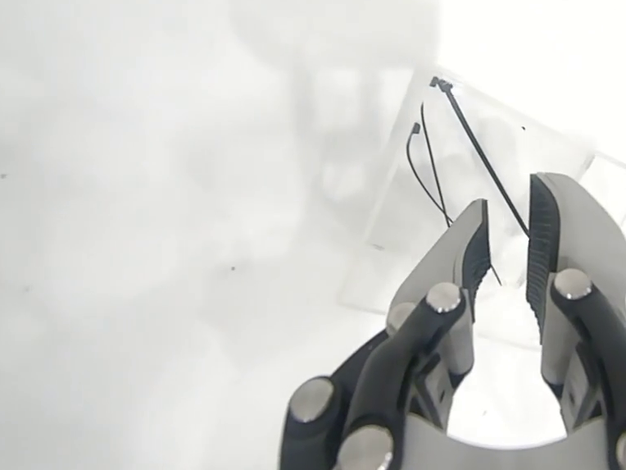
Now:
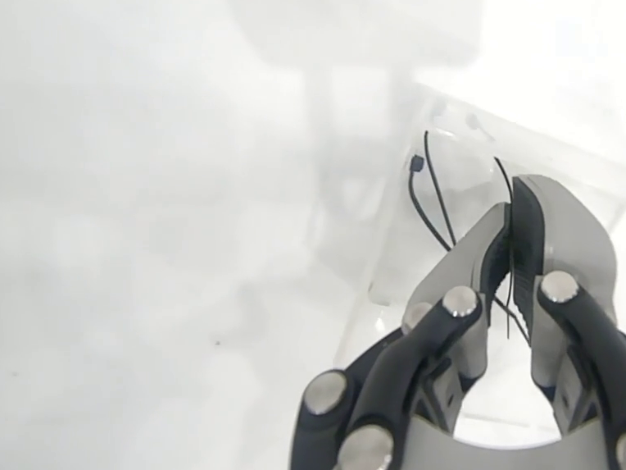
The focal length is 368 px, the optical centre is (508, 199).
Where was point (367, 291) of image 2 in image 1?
[366, 242]
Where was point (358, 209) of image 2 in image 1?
[363, 167]
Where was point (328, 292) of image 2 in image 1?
[330, 243]
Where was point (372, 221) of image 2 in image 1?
[374, 177]
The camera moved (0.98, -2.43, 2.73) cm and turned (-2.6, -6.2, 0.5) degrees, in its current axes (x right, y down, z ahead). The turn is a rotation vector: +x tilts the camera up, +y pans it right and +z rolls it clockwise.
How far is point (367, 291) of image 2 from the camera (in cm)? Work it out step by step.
Match in image 1: (366, 242)
Lens distortion: small
Without the rotation = (366, 242) rotated by (2.6, 6.2, -0.5) degrees = (411, 225)
Disparity in y = 225 − 291 = -66 px
Pixels from centre = 225 − 199 = 26 px
Depth = (focal length × move down − pixels from centre × move ahead) ÷ disparity = (368 × (-2.43) − 26 × 2.73) ÷ (-66) = (-894.24 − 70.98) ÷ (-66) = -965.22 ÷ (-66) = 14.6 cm
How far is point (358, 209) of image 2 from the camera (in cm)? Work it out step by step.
Match in image 1: (363, 167)
Lens distortion: small
Without the rotation = (363, 167) rotated by (2.6, 6.2, -0.5) degrees = (406, 153)
Disparity in y = 153 − 209 = -56 px
Pixels from centre = 153 − 199 = -46 px
Depth = (focal length × move down − pixels from centre × move ahead) ÷ disparity = (368 × (-2.43) − (-46) × 2.73) ÷ (-56) = (-894.24 − (-125.58)) ÷ (-56) = -768.66 ÷ (-56) = 13.7 cm
